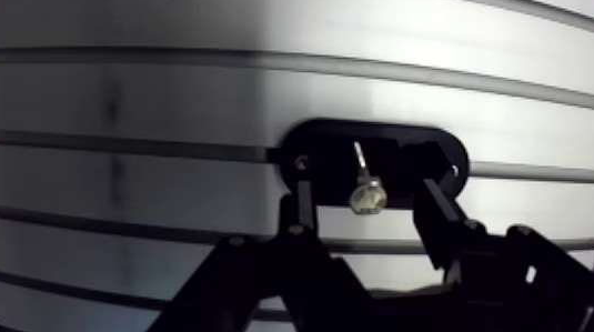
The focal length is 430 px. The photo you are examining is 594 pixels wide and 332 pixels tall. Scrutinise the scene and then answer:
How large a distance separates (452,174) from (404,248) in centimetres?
5.5

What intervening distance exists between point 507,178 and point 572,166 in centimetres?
5.0

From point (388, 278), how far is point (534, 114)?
0.435 feet

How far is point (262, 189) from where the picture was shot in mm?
229

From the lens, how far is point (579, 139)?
0.757 feet

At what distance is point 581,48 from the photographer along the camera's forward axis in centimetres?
21.6

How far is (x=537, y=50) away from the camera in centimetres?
21.6

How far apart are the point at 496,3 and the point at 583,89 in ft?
0.27

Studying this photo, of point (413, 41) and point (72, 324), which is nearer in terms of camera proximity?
point (413, 41)

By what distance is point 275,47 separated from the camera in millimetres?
211

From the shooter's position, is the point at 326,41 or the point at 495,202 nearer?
the point at 326,41

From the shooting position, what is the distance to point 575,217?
0.24m

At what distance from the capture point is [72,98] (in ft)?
0.69

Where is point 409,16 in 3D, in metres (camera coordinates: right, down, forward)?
(0.059, -0.079, 0.210)

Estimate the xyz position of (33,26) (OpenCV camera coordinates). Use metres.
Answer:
(-0.150, -0.079, 0.200)

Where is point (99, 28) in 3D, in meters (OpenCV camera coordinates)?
(-0.106, -0.074, 0.203)

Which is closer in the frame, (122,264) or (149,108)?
(149,108)

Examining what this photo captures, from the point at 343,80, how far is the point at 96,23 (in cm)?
13.7

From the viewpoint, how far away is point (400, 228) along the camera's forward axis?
0.784ft

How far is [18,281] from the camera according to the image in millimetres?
241

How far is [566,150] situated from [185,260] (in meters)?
0.24
